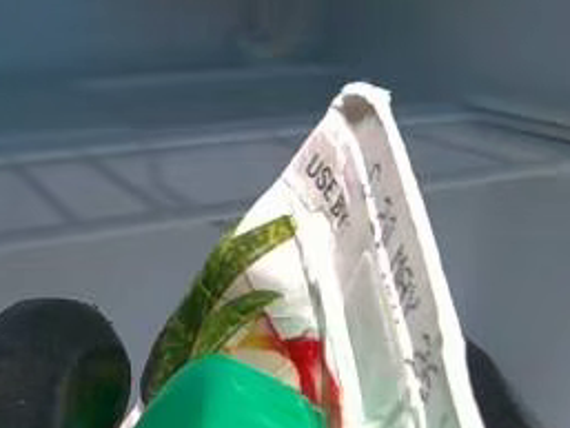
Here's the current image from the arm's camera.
[request] Between the point at x=327, y=247 and the point at x=238, y=60, what's closest to the camera?
[reply] point at x=327, y=247
[request] Camera distance of the point at x=154, y=404 in cm?
[reply] 8.0
[request] Checking: how far is the point at x=291, y=318 from my camera right now in cm?
[reply] 9.1
[request] What's the range from the camera to the point at x=265, y=355 in cm?
[reply] 8.9
